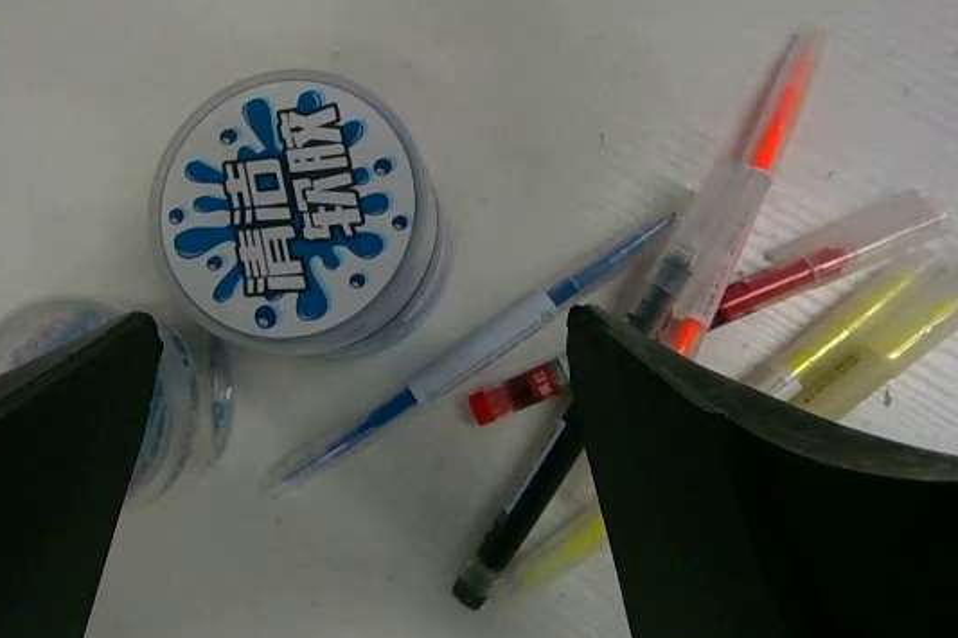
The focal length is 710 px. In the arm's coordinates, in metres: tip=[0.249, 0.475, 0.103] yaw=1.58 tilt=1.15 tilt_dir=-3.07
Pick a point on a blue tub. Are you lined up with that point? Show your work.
Blue tub: pixel (293, 212)
Where the gripper would land if lowered straight down: (363, 324)
Error right in the image: about -0.014 m
Error up in the image: about 0.024 m
Image right, in the arm's axes = (cos(yaw), sin(yaw)) = (cos(1.58), sin(1.58)) = (-0.009, 1.000)
Image up, in the arm's axes = (-sin(yaw), cos(yaw)) = (-1.000, -0.009)
Move = error right * image right + error up * image up = -0.014 * (-0.009, 1.000) + 0.024 * (-1.000, -0.009) = (-0.024, -0.014) m
Target = tip + move = (0.249, 0.475) + (-0.024, -0.014) = (0.225, 0.461) m
Length of the move = sqrt((-0.024)^2 + (-0.014)^2) = 0.028 m
Lined up (within 0.02 m)? 0.028 >= 0.02, so no
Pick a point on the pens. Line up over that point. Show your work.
Pens: pixel (707, 281)
Where the gripper would land if lowered straight down: (363, 324)
Error right in the image: about 0.084 m
Error up in the image: about 0.016 m
Image right, in the arm's axes = (cos(yaw), sin(yaw)) = (cos(1.58), sin(1.58)) = (-0.009, 1.000)
Image up, in the arm's axes = (-sin(yaw), cos(yaw)) = (-1.000, -0.009)
Move = error right * image right + error up * image up = 0.084 * (-0.009, 1.000) + 0.016 * (-1.000, -0.009) = (-0.017, 0.084) m
Target = tip + move = (0.249, 0.475) + (-0.017, 0.084) = (0.232, 0.559) m
Length of the move = sqrt((-0.017)^2 + 0.084^2) = 0.086 m
Lined up already (within 0.02 m)? 0.086 >= 0.02, so no
